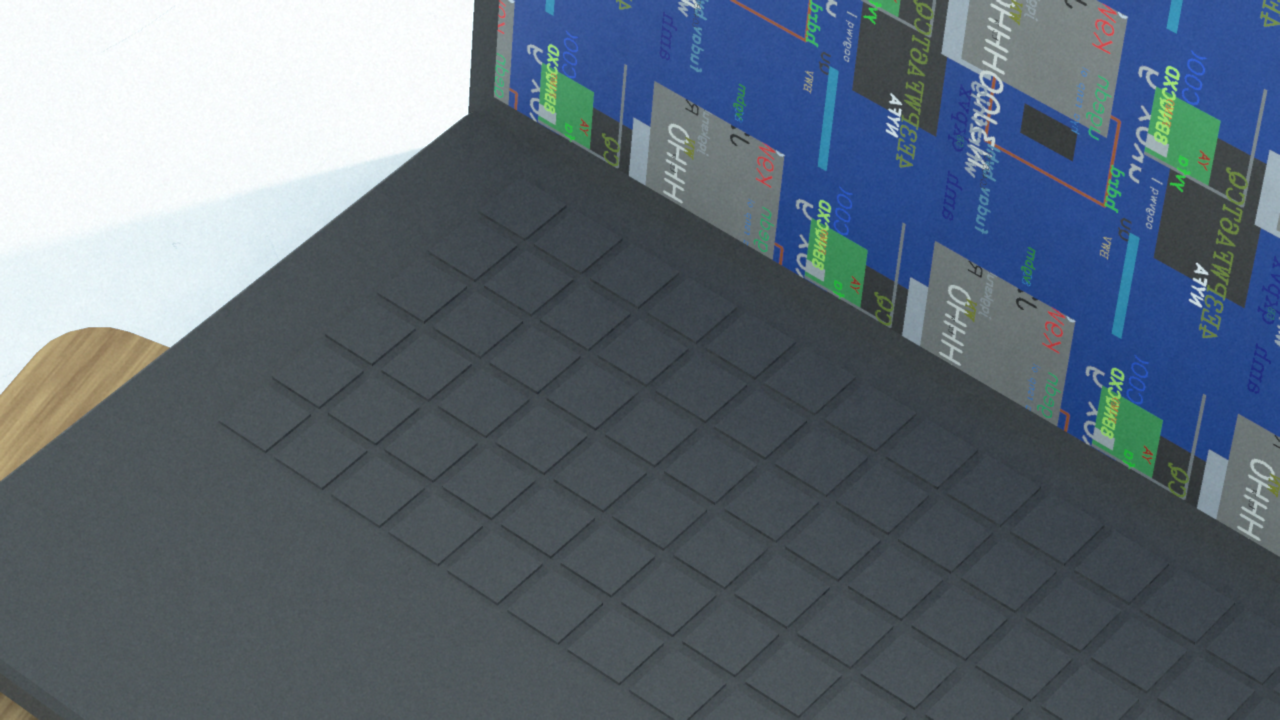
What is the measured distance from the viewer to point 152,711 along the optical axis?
1.020 metres

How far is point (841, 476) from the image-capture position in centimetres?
106.4

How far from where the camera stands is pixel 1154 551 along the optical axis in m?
1.047

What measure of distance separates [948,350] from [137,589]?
0.205m

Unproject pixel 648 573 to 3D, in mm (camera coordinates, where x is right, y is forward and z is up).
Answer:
(2, 1046, -51)

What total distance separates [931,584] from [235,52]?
272 mm

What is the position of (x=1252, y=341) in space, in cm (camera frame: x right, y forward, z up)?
(14.0, 100.7, 0.4)

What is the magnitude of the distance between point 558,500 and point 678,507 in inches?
1.14

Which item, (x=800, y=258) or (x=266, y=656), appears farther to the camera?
(x=800, y=258)

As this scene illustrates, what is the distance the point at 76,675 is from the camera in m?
1.027

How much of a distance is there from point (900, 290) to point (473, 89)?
0.141m

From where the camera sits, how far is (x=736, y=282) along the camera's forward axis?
1112 millimetres

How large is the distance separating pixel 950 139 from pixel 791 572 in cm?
10.9

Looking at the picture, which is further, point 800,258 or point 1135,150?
point 800,258

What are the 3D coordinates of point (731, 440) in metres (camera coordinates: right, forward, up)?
(0.022, 1.075, -0.020)

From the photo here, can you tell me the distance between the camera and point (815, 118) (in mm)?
1070

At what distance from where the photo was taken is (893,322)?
3.563 ft

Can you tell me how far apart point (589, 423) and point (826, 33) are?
112 millimetres

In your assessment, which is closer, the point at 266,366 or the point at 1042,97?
the point at 1042,97

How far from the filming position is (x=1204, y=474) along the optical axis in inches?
40.87

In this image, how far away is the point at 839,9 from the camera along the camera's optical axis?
104.6 centimetres
